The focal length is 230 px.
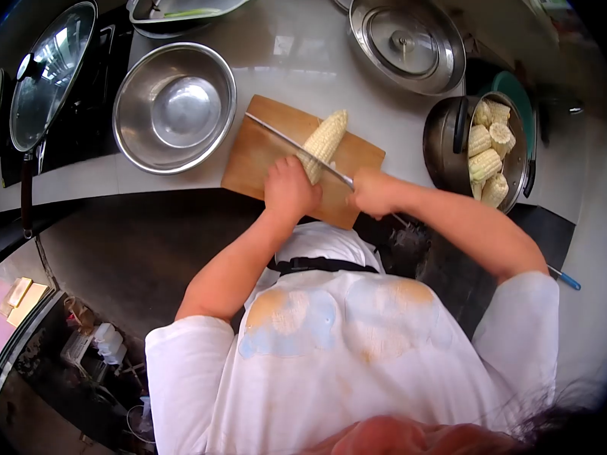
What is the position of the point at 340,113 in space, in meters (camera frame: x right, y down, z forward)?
(0.073, -0.214, 0.398)

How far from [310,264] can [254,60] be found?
48.4 cm

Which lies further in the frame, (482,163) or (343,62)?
(343,62)

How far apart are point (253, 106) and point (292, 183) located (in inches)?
6.98

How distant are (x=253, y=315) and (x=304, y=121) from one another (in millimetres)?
368

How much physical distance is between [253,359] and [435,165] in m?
0.54

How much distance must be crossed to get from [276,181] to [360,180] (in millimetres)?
142

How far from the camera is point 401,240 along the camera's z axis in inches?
58.38

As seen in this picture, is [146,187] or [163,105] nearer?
[163,105]

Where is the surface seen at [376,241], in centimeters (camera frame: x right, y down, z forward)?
(48.1, 9.1, 148.5)

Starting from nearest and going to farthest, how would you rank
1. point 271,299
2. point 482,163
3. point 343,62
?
1. point 271,299
2. point 482,163
3. point 343,62

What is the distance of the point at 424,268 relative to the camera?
165.4 centimetres

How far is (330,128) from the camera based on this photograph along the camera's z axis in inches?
15.56

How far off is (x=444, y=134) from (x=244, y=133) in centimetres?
42.4

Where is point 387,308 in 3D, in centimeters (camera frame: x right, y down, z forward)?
(8.9, 8.5, 22.5)

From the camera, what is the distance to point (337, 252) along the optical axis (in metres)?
0.41

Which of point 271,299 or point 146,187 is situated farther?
point 146,187

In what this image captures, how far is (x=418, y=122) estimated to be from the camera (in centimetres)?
47.6

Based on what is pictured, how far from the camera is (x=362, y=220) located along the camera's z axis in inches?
55.53

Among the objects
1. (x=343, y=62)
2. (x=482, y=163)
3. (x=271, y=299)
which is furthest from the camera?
(x=343, y=62)

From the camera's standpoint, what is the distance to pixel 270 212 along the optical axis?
0.38 meters

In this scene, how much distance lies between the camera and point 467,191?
1.305 feet

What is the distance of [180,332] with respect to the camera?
222 mm
